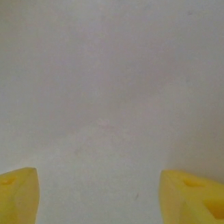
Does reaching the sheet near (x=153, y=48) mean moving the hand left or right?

Should be right.

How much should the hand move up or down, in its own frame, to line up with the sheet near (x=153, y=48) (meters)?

Approximately 0.041 m up.

